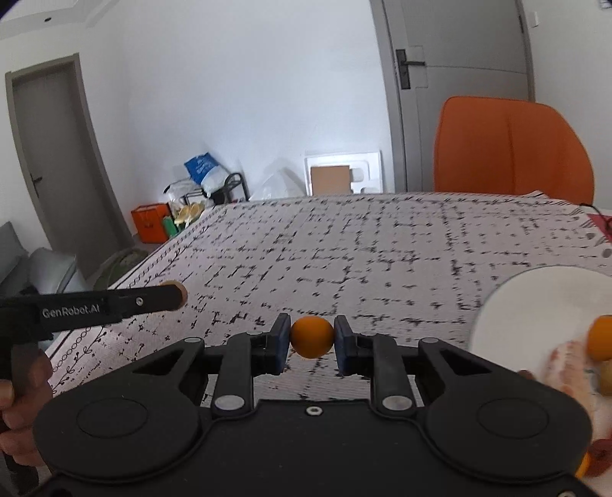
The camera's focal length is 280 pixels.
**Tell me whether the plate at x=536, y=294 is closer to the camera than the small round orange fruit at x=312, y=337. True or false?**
False.

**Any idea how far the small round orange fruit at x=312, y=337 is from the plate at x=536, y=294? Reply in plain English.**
The real-world distance between the small round orange fruit at x=312, y=337 and the plate at x=536, y=294 is approximately 18.5 cm.

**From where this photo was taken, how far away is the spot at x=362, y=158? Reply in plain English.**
From where the picture was taken, the spot at x=362, y=158 is about 158.7 cm away.

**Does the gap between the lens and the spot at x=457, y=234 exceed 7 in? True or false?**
True.

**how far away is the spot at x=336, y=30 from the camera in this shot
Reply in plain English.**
In this image, the depth of the spot at x=336, y=30 is roughly 121.8 cm.

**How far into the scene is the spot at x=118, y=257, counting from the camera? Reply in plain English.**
In this image, the depth of the spot at x=118, y=257 is roughly 226.0 cm.

